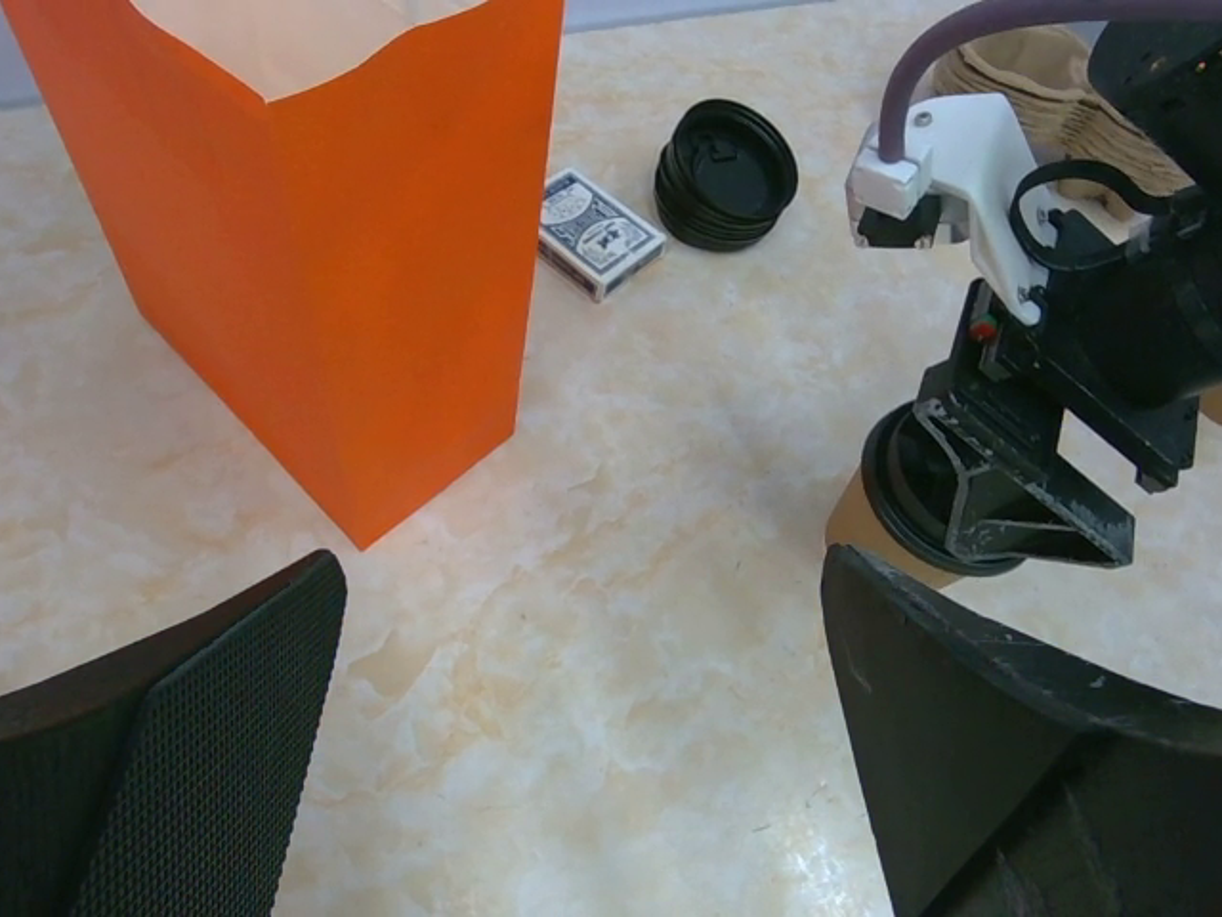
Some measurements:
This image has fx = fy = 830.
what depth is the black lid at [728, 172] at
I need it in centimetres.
The black lid at [728, 172] sits about 55.7cm away.
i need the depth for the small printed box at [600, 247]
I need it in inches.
It's 21.1in away.
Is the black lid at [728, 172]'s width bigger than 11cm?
no
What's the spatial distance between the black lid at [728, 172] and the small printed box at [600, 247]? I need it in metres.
It's about 0.106m.
